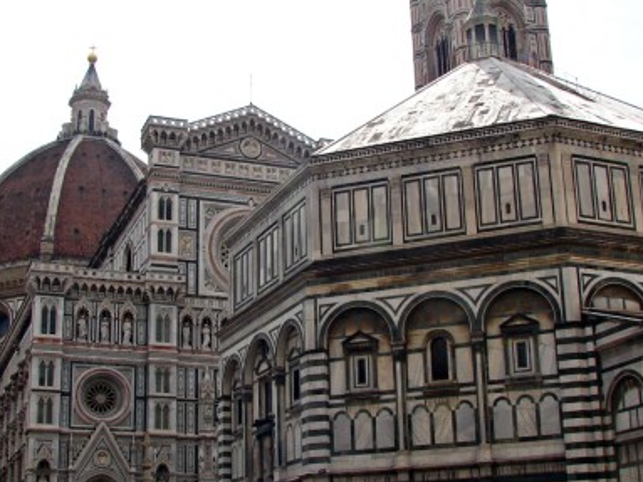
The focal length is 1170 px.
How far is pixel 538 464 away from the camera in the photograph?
27775mm

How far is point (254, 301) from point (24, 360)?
30322 millimetres

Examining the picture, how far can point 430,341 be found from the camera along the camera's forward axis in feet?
97.2

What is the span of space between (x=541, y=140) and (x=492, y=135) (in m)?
1.27

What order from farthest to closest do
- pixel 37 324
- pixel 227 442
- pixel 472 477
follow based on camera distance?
1. pixel 37 324
2. pixel 227 442
3. pixel 472 477

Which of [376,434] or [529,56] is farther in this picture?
[529,56]

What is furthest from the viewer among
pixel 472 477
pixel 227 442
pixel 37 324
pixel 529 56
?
pixel 529 56

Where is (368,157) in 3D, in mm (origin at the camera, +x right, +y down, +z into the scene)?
(1266, -2263, 31516)

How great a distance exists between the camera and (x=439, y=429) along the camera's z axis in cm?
2894

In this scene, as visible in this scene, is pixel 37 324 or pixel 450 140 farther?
pixel 37 324

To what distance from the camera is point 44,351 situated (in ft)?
184

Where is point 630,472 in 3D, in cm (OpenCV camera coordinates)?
(707, 531, 2681)

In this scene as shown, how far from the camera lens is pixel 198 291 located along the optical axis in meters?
60.5

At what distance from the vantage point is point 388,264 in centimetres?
3038

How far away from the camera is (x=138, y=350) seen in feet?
191

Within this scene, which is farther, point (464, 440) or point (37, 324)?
point (37, 324)

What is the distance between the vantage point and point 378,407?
2962 cm

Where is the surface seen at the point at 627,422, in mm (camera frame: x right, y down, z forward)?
(7068, 4196, 27099)

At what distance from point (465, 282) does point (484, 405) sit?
3.11 meters

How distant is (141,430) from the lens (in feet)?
187

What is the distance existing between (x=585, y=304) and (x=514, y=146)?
4599 mm

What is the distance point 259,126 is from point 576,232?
3614 cm

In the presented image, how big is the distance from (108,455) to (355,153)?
29.7 m
